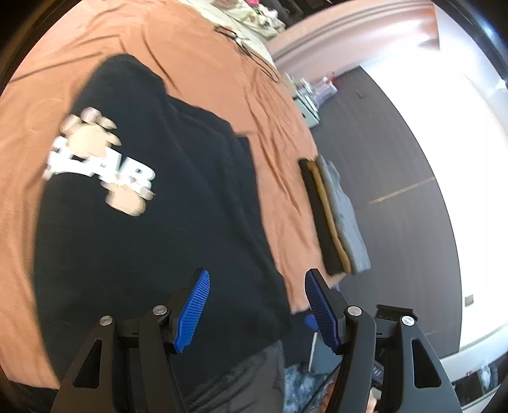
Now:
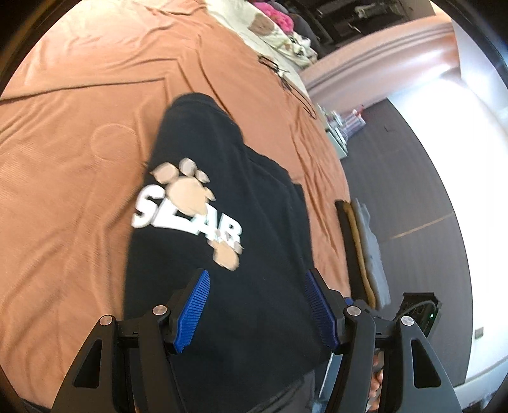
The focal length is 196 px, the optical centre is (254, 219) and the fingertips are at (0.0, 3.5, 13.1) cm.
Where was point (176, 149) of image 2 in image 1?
[85, 103]
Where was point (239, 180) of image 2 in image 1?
[157, 128]
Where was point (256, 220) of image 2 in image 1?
[177, 167]
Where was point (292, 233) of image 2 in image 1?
[228, 182]
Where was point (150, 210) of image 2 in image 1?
[54, 161]
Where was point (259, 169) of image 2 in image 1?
[188, 118]
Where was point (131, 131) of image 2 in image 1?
[60, 101]
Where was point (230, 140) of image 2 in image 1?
[149, 92]
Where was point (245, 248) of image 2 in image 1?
[158, 194]
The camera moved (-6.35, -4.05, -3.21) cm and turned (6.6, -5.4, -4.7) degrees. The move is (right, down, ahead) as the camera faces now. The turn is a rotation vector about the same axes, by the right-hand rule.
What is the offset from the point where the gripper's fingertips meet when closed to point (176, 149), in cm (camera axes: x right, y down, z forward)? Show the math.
Same point in image 1: (85, 103)
Lens distortion: too large to triangulate
Depth by eye ≈ 16.7 cm
Right of the camera ≈ -7.4 cm
Down from the camera ≈ -6.7 cm
Offset = (right, down, depth) − fingertips = (-7.4, -6.7, 16.7) − (0.0, 3.5, 13.1) = (-7.4, -10.2, 3.6) cm
Between the fingers? no
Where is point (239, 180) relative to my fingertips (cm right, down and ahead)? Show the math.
Same point in image 1: (157, 128)
Lens distortion: too large to triangulate
Depth by eye ≈ 23.2 cm
Right of the camera = (x − centre x) × depth / focal length = (239 − 254) × 23.2 / 196 = -1.8 cm
Down from the camera = (y − centre y) × depth / focal length = (180 − 219) × 23.2 / 196 = -4.6 cm
Offset = (right, down, depth) − fingertips = (-1.8, -4.6, 23.2) − (0.0, 3.5, 13.1) = (-1.8, -8.1, 10.1) cm
Between the fingers? no
